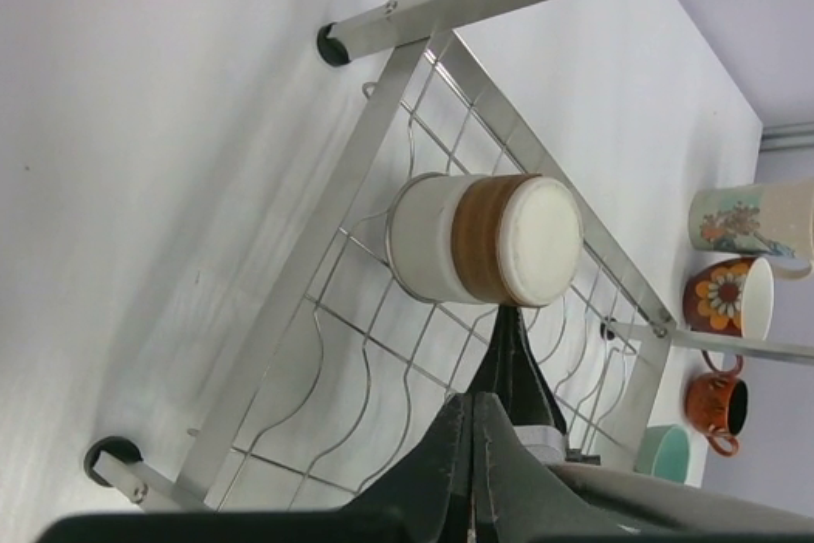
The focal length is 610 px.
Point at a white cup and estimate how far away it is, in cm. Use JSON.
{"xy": [469, 239], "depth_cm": 30.0}
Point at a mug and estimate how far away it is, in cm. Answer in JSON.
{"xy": [755, 218], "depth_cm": 67.2}
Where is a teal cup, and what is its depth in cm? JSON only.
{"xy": [663, 458], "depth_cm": 63.4}
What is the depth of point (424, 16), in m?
0.300
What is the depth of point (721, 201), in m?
0.704
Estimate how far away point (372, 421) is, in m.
0.406
